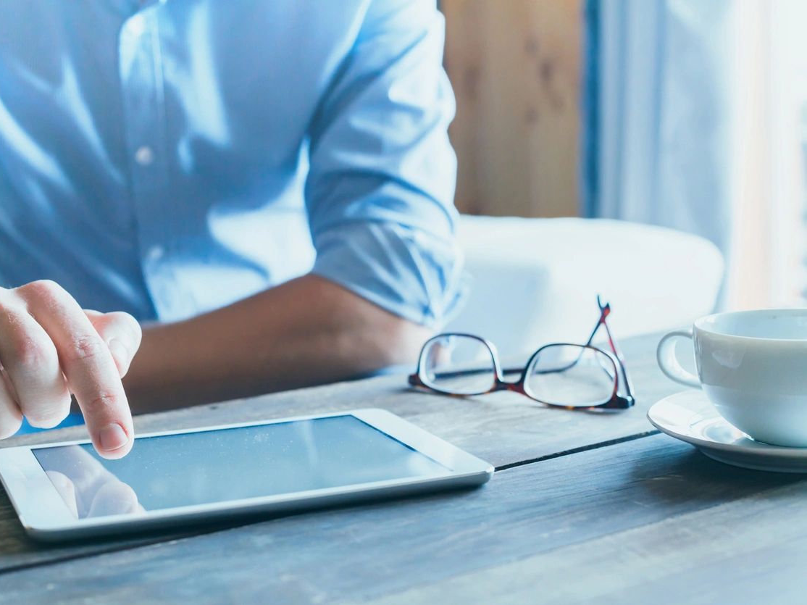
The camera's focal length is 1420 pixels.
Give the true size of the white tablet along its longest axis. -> 0.206 m
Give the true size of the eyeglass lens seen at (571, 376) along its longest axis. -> 0.048 m
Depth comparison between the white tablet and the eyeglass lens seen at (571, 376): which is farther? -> The eyeglass lens
